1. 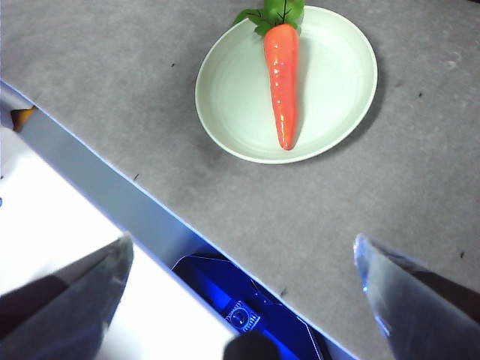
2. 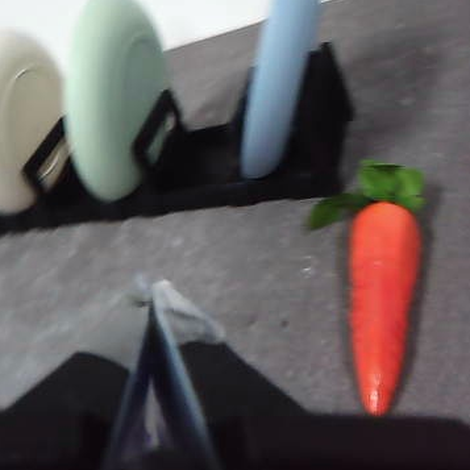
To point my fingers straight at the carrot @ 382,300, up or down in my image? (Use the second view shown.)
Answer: down
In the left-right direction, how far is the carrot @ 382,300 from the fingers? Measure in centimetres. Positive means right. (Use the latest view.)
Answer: 13.5
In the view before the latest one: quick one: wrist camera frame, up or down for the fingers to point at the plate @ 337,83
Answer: up
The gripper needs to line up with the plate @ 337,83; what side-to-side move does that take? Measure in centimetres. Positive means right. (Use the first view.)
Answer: 10.3
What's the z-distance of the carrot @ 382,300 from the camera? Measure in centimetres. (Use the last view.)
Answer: 34.8
